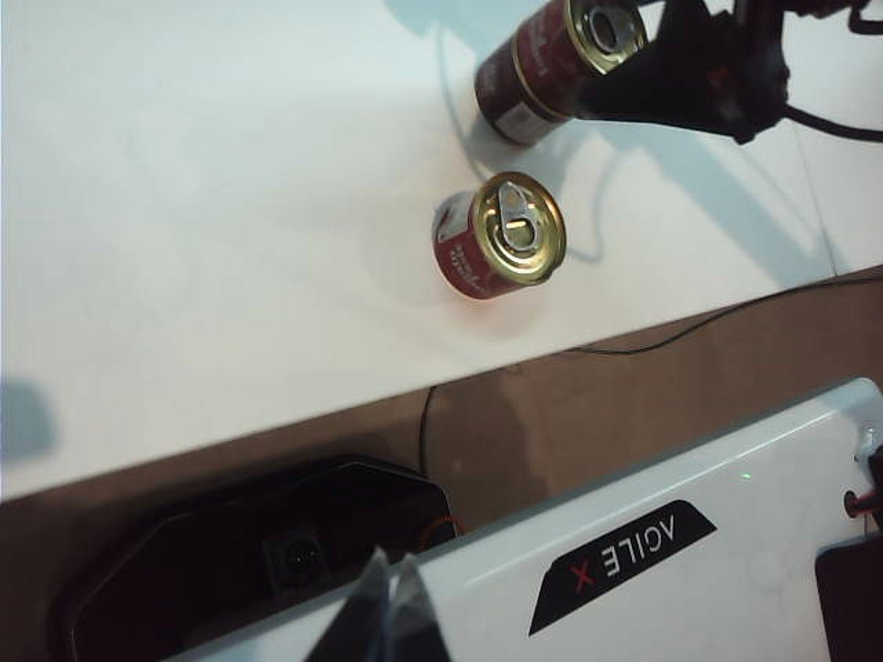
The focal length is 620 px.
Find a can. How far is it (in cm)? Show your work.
Pixel: (498, 235)
Edges: (439, 266), (559, 210)
Size in the image = sqrt((559 - 439)^2 + (266 - 210)^2) = 132 px
Real size: about 6.4 cm
Depth = focal length * real size / size in the image = 620 * 6.4 / 132 = 30.1 cm
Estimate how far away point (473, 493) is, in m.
1.14
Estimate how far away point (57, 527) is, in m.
0.79
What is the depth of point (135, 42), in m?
0.25
